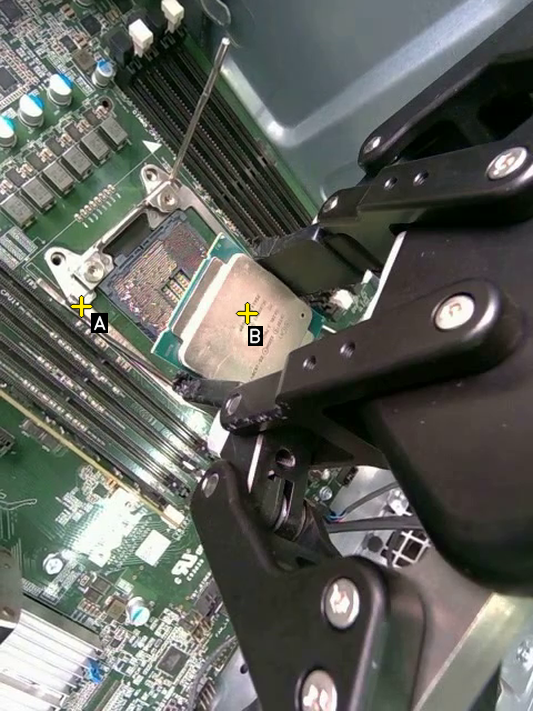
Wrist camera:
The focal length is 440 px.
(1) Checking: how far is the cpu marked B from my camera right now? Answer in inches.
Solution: 5.6 inches
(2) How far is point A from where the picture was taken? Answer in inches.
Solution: 7.1 inches
